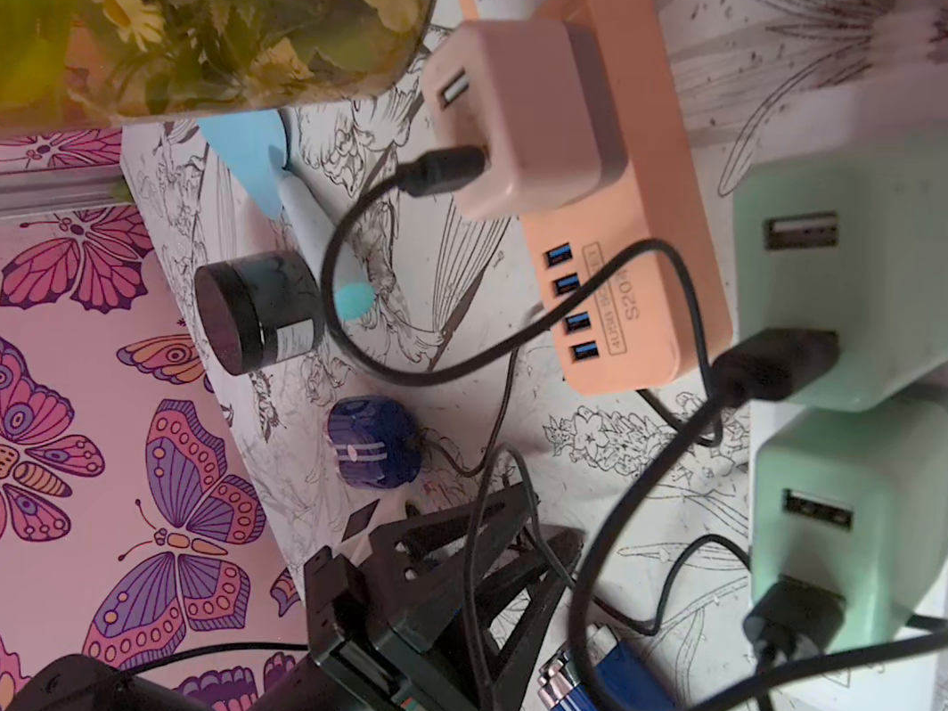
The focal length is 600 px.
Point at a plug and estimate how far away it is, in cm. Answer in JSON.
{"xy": [514, 77], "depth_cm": 14.4}
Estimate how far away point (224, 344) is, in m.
0.399
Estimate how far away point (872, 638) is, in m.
0.111
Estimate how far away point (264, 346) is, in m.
0.388
